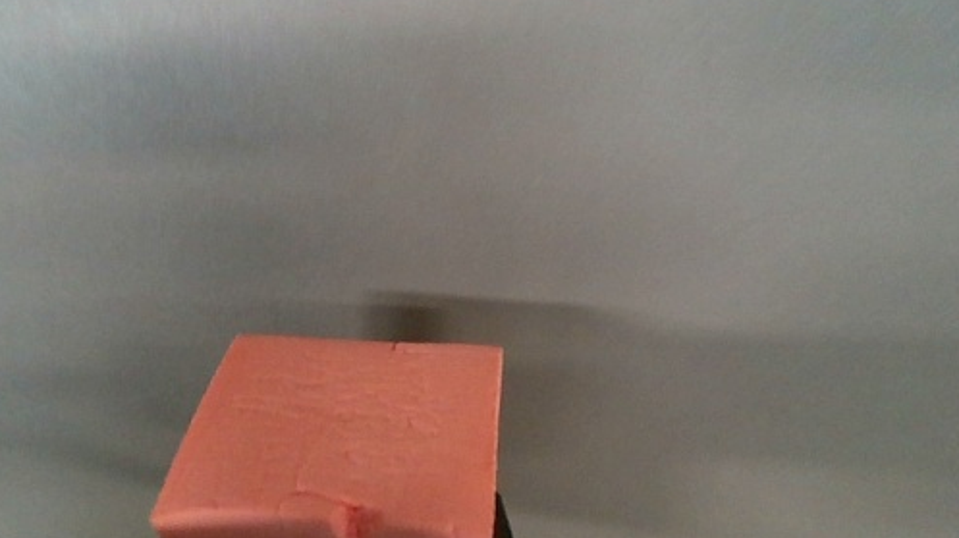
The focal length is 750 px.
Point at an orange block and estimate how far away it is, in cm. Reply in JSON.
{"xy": [325, 504], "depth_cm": 12.3}
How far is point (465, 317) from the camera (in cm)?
21.3
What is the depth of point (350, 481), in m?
0.13
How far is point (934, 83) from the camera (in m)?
0.17
